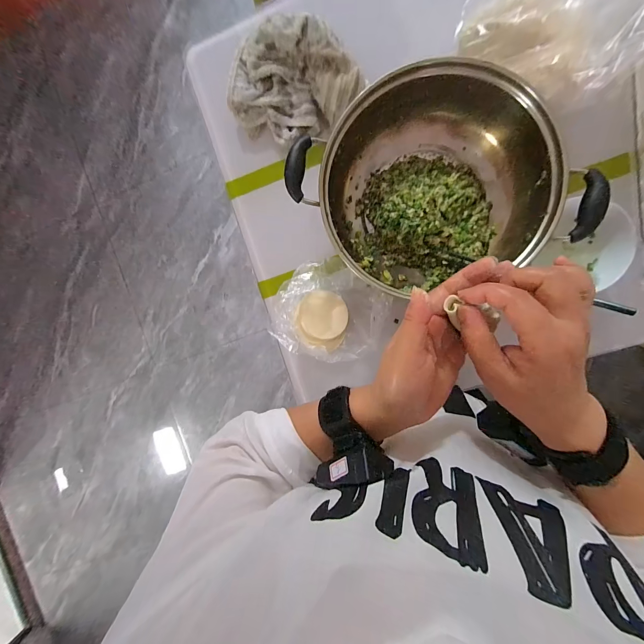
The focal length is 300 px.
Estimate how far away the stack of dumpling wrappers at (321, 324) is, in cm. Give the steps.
Edges: (328, 290), (328, 351)
Physical span ≈ 9.8 cm
Apparent span = 351 - 290 = 61 px
Depth = focal length * physical span / apparent span = 300 * 9.8 / 61 = 48.2 cm
